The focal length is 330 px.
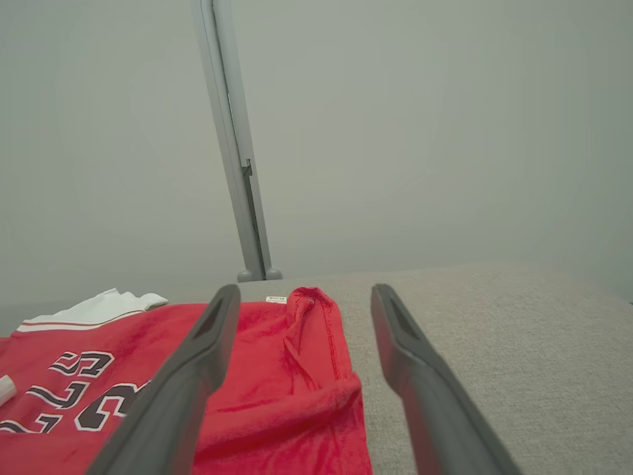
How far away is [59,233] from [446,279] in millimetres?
850

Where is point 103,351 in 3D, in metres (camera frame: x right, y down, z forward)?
(-0.191, 0.102, 0.273)

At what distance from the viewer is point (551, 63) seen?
0.645 metres

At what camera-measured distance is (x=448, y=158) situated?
2.306 ft

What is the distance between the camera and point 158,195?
2.377 ft

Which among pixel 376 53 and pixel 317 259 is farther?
pixel 317 259

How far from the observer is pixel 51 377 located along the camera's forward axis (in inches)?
10.07

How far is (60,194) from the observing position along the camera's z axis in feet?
2.349

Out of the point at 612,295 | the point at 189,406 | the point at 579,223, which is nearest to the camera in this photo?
the point at 189,406

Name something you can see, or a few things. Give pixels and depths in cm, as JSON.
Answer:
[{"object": "garment", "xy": [272, 369], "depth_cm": 25.9}]

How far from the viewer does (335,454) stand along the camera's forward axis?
0.180m

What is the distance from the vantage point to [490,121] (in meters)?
0.680

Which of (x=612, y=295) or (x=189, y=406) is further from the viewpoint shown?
(x=612, y=295)

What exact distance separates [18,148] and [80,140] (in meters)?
0.148

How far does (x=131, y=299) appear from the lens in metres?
0.427

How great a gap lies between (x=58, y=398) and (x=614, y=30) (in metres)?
0.997

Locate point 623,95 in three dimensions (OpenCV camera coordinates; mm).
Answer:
(597, -275, 660)

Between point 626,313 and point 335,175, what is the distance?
519 mm
